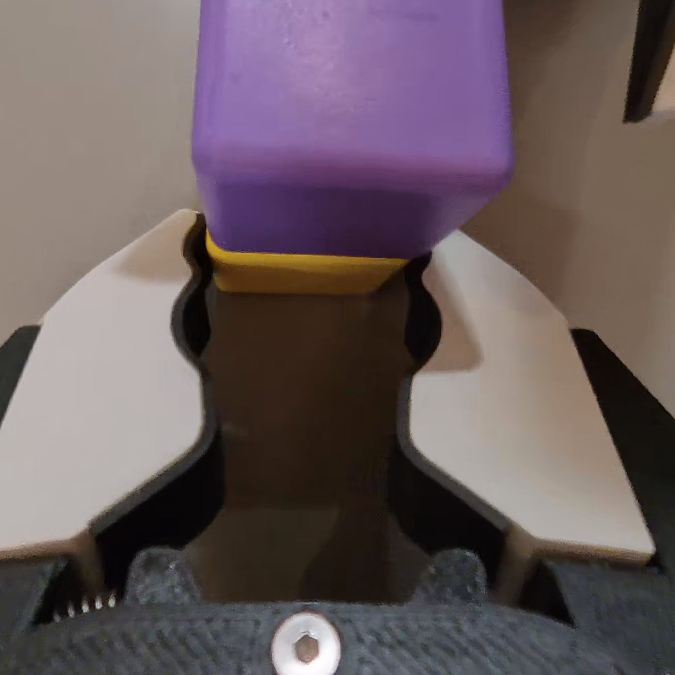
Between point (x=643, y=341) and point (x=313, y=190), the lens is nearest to point (x=313, y=190).
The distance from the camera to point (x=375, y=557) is 15 cm.
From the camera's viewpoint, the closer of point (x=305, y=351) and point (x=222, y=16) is point (x=222, y=16).
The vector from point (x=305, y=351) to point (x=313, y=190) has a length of 8 cm.
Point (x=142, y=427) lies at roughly 8 cm from the camera.
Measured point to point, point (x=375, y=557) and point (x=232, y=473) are 4 cm apart.
